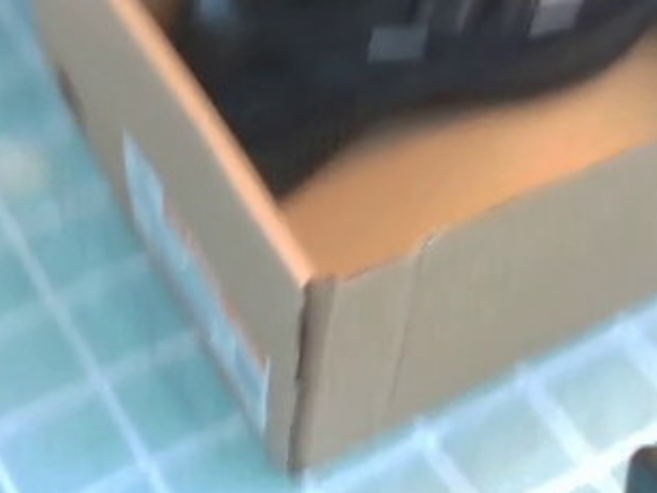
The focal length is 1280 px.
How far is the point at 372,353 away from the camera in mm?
398

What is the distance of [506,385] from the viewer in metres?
0.493

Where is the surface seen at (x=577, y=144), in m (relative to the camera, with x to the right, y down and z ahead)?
(0.105, -0.044, 0.561)

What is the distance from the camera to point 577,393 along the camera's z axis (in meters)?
0.492

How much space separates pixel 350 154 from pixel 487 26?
79 mm

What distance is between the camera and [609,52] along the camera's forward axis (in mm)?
563

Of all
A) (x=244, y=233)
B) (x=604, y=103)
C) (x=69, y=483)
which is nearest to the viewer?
(x=244, y=233)

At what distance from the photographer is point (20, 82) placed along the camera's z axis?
0.567 m

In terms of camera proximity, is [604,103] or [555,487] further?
[604,103]

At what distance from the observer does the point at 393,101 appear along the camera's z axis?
0.531 m

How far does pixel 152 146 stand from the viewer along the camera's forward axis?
437 mm

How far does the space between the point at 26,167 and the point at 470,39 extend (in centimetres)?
19.2

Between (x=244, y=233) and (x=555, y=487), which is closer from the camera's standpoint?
(x=244, y=233)

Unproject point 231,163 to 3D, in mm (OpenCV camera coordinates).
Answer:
(-28, -24, 374)

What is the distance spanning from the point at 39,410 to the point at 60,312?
43 millimetres

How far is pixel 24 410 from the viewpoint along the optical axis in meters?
0.477

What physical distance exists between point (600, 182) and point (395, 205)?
0.535ft

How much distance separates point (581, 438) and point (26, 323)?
0.216 metres

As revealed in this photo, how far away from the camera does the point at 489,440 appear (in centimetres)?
47.9

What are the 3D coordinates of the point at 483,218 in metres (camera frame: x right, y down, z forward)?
(0.043, -0.008, 0.363)

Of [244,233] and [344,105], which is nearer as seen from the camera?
[244,233]

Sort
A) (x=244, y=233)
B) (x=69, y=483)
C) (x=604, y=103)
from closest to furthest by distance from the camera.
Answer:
(x=244, y=233)
(x=69, y=483)
(x=604, y=103)

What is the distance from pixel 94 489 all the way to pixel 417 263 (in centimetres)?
16.6
